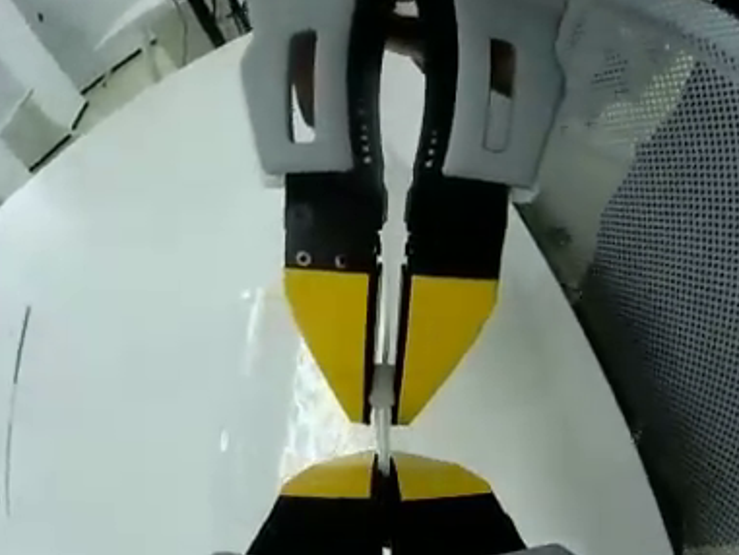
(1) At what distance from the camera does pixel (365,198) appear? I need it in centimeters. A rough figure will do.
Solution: The depth is 10 centimeters.
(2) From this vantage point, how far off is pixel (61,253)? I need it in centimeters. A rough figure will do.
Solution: Maybe 46 centimeters.
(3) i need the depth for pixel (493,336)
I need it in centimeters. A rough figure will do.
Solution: Depth: 23 centimeters.
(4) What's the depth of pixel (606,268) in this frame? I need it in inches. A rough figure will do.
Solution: It's about 9 inches away.
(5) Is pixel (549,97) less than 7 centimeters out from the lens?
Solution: no
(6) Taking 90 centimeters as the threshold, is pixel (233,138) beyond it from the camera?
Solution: no
